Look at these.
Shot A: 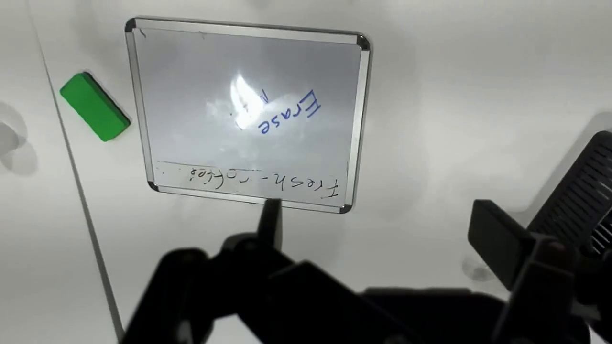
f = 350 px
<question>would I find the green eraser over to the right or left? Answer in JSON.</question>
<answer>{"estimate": "left"}</answer>
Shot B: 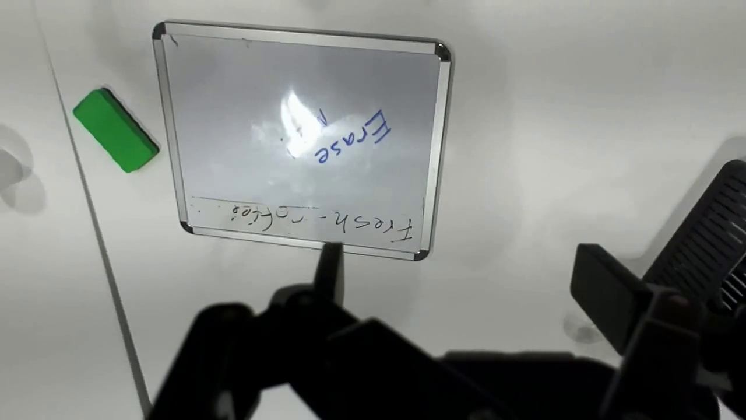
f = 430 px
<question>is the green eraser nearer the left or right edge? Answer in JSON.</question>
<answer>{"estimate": "left"}</answer>
